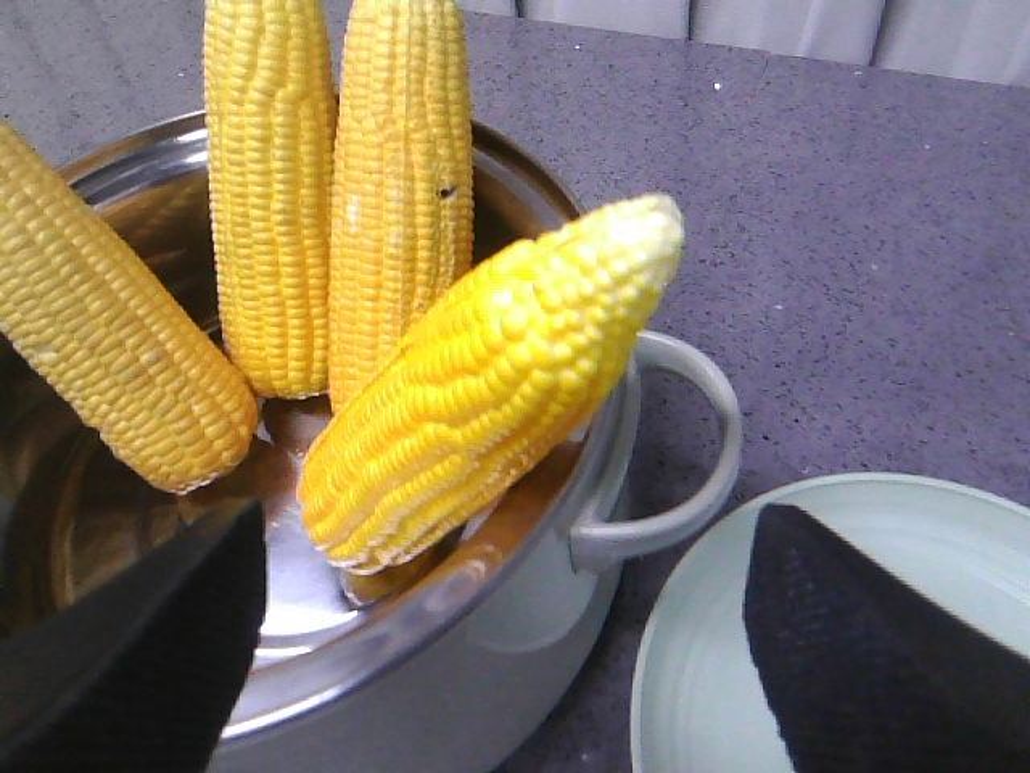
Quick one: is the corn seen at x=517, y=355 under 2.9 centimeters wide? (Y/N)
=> N
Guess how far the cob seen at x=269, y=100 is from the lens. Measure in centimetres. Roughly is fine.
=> 27 centimeters
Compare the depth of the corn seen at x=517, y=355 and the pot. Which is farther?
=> the pot
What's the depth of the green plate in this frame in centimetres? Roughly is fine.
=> 31 centimeters
